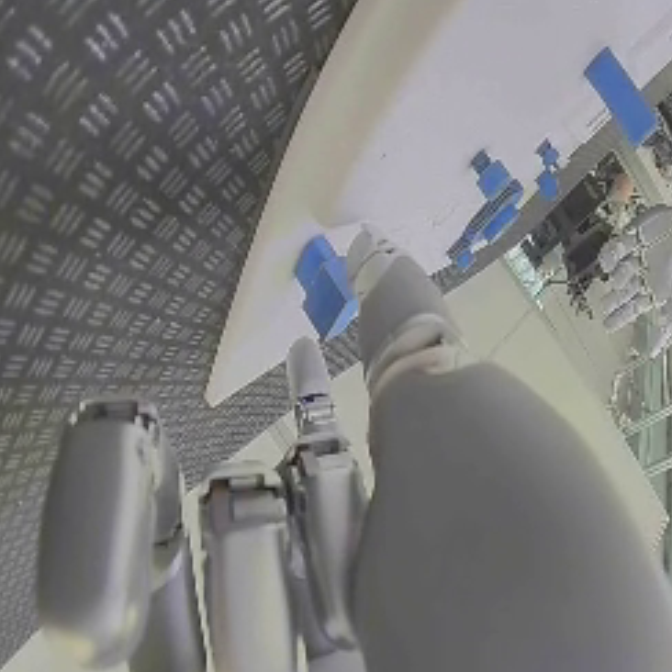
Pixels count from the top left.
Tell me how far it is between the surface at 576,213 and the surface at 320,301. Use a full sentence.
Going straight from the surface at 576,213 to the surface at 320,301 covers 196 centimeters.
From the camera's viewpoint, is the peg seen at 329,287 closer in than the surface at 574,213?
yes
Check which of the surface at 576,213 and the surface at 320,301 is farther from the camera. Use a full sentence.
Of the surface at 576,213 and the surface at 320,301, the one sitting further away is the surface at 576,213.
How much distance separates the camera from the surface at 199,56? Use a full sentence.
The surface at 199,56 appears at a camera distance of 6 centimeters.
